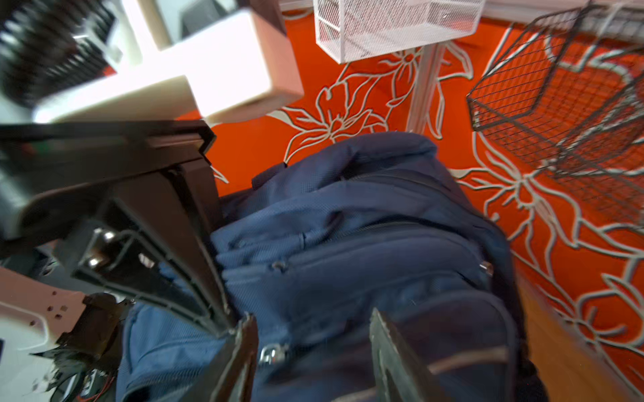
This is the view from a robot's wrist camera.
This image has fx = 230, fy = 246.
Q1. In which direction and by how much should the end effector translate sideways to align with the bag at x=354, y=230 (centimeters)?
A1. 2.2cm to the right

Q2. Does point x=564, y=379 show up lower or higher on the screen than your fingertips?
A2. lower

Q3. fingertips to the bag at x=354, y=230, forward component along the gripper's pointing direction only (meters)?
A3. 0.035m

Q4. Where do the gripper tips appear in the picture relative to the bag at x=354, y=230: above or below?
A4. below

